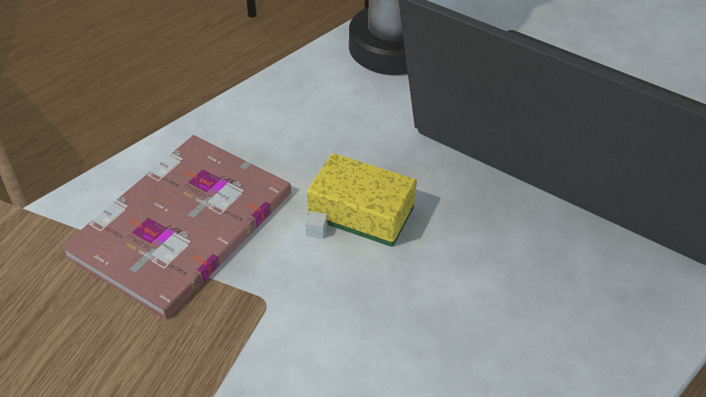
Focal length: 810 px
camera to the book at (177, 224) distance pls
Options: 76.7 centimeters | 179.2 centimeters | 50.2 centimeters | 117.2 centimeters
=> 76.7 centimeters
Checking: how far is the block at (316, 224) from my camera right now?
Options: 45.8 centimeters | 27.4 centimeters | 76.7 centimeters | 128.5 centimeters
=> 76.7 centimeters
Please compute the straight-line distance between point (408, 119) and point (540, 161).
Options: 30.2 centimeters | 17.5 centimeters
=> 17.5 centimeters
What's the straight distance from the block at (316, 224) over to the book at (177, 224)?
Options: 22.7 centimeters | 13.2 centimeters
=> 13.2 centimeters
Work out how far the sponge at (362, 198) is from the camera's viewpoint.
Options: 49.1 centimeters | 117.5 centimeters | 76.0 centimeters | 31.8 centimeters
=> 76.0 centimeters
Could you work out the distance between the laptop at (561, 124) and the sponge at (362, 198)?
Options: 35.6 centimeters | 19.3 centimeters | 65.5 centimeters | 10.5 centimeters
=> 19.3 centimeters
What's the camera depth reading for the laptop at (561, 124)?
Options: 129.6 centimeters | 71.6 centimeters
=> 71.6 centimeters
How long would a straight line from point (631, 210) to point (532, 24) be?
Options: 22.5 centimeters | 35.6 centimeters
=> 35.6 centimeters
